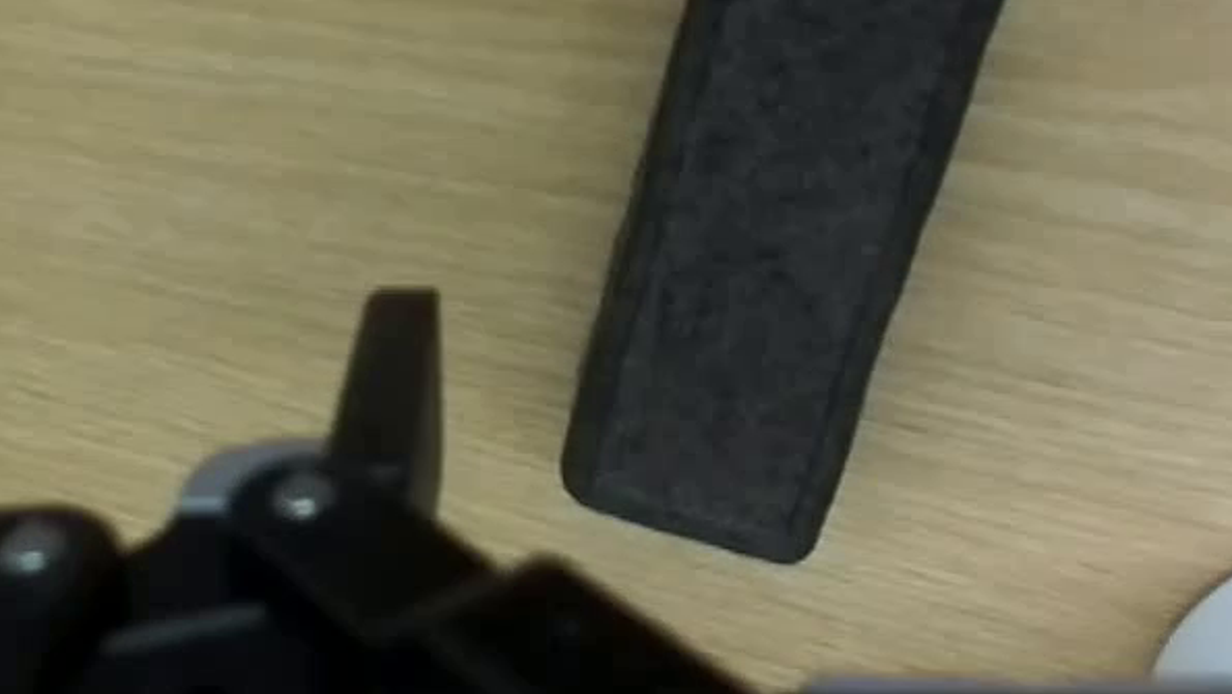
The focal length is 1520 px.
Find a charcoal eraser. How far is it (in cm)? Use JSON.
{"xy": [802, 193], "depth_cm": 26.4}
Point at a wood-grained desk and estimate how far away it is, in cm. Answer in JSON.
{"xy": [156, 88], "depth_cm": 30.8}
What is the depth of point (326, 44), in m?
0.30
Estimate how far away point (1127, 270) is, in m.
0.28
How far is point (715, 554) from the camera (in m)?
0.32
